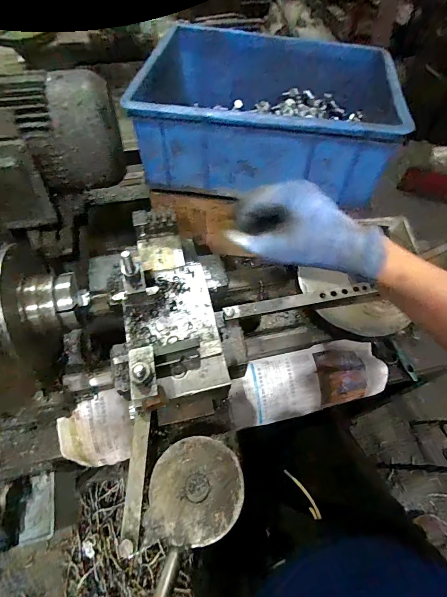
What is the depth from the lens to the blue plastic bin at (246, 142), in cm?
56.4
